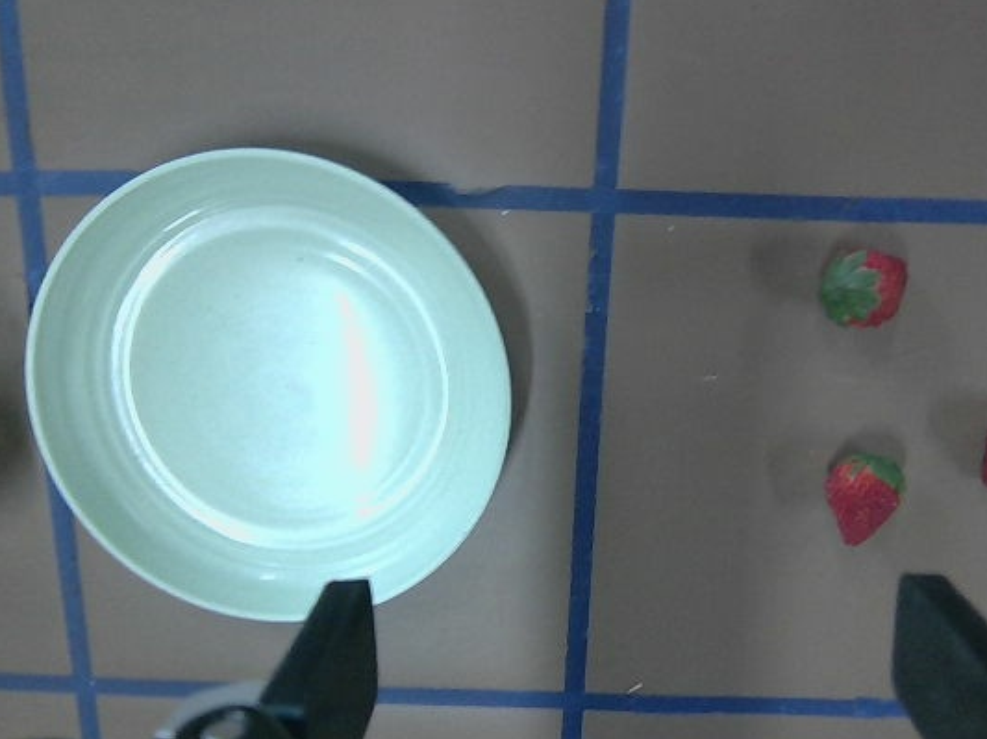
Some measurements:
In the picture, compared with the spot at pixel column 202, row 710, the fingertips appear higher.
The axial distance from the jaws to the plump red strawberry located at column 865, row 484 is 20.4 cm.
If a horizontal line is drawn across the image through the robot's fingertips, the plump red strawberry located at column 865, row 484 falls above it.
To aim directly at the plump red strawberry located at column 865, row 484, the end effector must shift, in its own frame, down.
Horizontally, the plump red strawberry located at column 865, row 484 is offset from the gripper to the right.
